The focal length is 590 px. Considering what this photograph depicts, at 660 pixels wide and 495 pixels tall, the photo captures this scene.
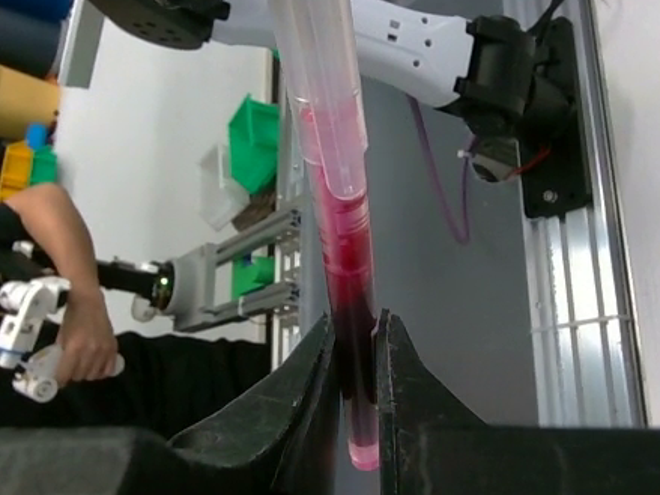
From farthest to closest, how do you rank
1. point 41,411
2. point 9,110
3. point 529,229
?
point 9,110, point 41,411, point 529,229

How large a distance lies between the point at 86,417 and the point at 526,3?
2.849 ft

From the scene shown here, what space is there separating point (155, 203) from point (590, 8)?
6.324ft

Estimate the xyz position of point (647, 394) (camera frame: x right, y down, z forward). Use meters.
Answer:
(0.254, 0.118, 0.451)

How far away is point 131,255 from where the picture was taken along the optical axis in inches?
86.00

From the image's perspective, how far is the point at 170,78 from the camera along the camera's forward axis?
2.417 meters

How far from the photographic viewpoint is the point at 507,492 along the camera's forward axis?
0.031m

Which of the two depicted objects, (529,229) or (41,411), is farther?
(41,411)

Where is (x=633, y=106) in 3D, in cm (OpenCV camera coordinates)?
(27.0, -12.6, 50.4)

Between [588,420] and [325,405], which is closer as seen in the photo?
[325,405]

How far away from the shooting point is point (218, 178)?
140.2cm

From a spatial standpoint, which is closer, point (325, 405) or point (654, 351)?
point (325, 405)

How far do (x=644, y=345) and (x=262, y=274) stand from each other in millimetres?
655

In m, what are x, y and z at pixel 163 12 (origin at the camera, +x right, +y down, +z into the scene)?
(-0.107, -0.151, 0.390)

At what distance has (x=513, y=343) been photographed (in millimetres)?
564

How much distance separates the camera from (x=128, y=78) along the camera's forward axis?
236.7 centimetres

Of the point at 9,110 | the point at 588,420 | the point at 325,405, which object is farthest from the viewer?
the point at 9,110

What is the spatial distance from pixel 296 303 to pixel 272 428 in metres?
0.824

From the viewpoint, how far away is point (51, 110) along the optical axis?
2.369m

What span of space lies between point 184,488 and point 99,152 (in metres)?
2.409

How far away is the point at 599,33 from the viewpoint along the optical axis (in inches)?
21.52

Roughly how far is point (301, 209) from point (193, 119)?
1.606m

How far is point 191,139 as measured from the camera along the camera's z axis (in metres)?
2.368
